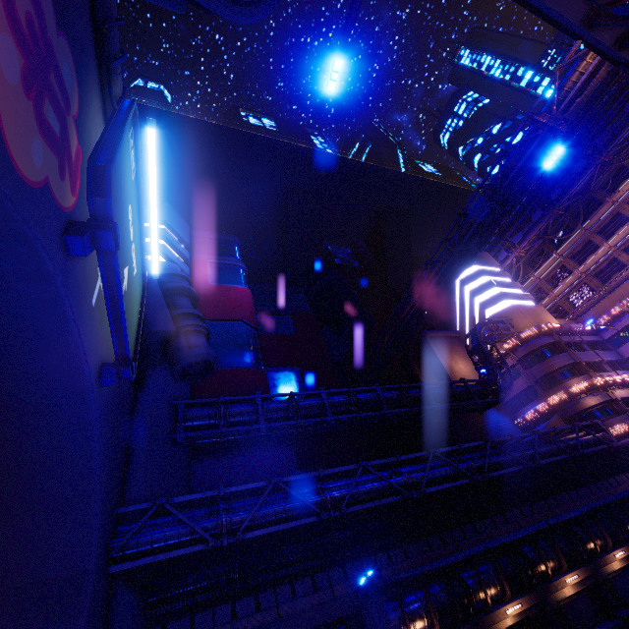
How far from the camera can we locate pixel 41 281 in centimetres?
614

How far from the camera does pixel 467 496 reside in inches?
776

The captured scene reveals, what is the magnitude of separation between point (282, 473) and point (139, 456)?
8.66m

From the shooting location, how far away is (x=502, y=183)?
23.2 meters

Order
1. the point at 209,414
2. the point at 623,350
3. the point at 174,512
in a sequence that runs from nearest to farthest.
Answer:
the point at 174,512, the point at 209,414, the point at 623,350

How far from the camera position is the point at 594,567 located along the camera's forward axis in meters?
18.8

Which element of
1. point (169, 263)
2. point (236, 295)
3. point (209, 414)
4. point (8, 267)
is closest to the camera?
point (8, 267)

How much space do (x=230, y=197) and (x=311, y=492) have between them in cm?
6296

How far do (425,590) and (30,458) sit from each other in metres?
17.7

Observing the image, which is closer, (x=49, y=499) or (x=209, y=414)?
(x=49, y=499)

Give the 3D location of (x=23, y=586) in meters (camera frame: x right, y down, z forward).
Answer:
(-8.40, 7.83, 9.06)

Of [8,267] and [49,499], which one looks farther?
[49,499]

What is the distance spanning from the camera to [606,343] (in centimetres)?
4162

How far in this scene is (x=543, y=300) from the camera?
55312 mm

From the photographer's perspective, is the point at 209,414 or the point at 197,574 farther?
the point at 209,414

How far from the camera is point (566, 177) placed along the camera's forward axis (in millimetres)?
48062

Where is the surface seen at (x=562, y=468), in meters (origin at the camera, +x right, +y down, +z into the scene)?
(18.36, 11.38, 23.27)

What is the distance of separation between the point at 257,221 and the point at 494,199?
2244 inches

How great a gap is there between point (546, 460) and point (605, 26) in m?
24.0

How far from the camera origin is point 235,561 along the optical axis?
1403 cm

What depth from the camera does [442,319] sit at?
167ft

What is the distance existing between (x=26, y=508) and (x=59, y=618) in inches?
125

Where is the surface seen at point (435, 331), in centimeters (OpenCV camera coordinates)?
(1773, 251, 4594)
